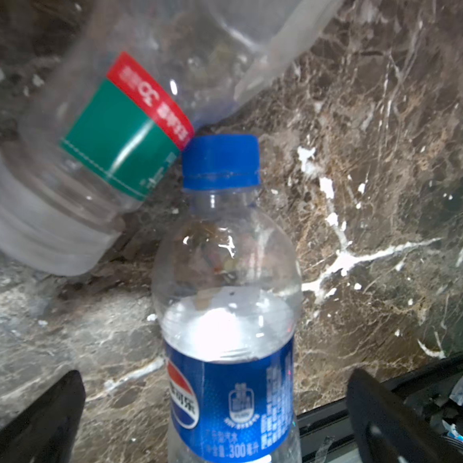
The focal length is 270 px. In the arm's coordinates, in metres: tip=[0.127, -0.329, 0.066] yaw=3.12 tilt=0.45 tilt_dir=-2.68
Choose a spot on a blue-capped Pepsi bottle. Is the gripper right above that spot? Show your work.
Blue-capped Pepsi bottle: pixel (229, 331)
Where the gripper would land: (214, 383)
Error right in the picture ~ 0.005 m
Error up in the picture ~ 0.019 m
Picture right, in the arm's axes = (cos(yaw), sin(yaw)) = (cos(3.12), sin(3.12)) = (-1.000, 0.022)
Picture up, in the arm's axes = (-sin(yaw), cos(yaw)) = (-0.022, -1.000)
Move = error right * picture right + error up * picture up = 0.005 * (-1.000, 0.022) + 0.019 * (-0.022, -1.000) = (-0.005, -0.019) m
New position = tip + move = (0.127, -0.329) + (-0.005, -0.019) = (0.122, -0.348) m
Distance to move = sqrt((-0.005)**2 + (-0.019)**2) = 0.01965 m
Lined up (within 0.02 m)? 0.01965 < 0.02, so yes
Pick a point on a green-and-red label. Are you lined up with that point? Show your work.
Green-and-red label: pixel (119, 131)
Where the gripper would land: (214, 383)
Error right in the picture ~ -0.025 m
Error up in the picture ~ 0.078 m
Picture right, in the arm's axes = (cos(yaw), sin(yaw)) = (cos(3.12), sin(3.12)) = (-1.000, 0.022)
Picture up, in the arm's axes = (-sin(yaw), cos(yaw)) = (-0.022, -1.000)
Move = error right * picture right + error up * picture up = -0.025 * (-1.000, 0.022) + 0.078 * (-0.022, -1.000) = (0.023, -0.079) m
New position = tip + move = (0.127, -0.329) + (0.023, -0.079) = (0.150, -0.408) m
Distance to move = sqrt(0.023**2 + (-0.079)**2) = 0.082 m
Lined up (within 0.02 m)? 0.082 >= 0.02, so no
